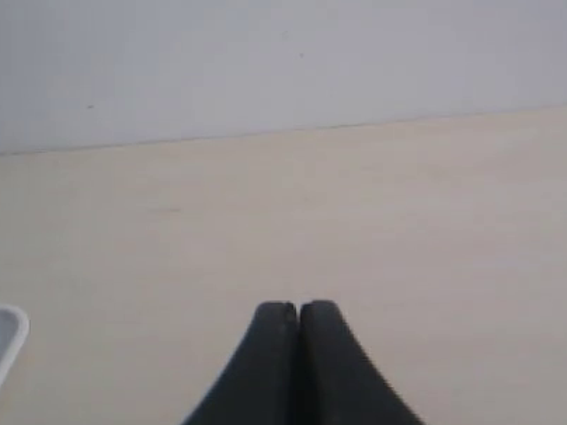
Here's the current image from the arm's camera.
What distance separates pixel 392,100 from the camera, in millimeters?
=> about 696mm
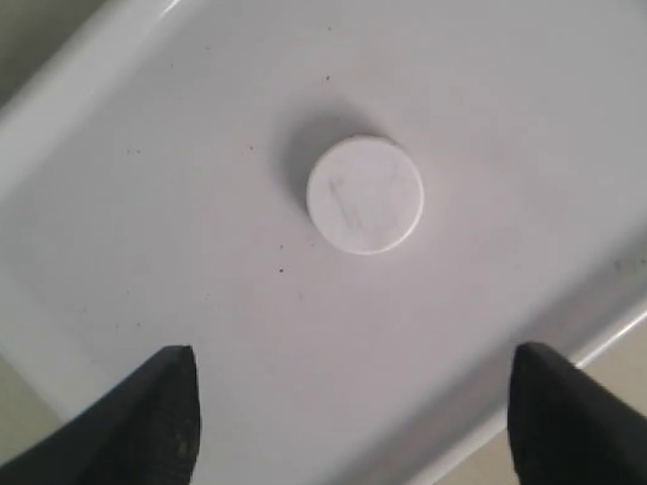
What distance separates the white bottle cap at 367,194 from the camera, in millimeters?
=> about 205mm
